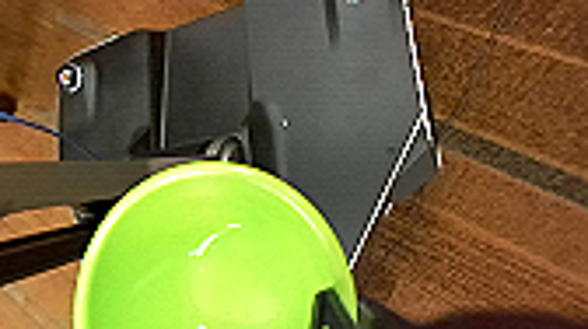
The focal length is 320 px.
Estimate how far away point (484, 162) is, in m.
0.627
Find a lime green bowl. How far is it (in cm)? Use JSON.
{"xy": [215, 257], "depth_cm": 16.9}
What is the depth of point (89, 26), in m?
0.948
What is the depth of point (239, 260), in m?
0.167
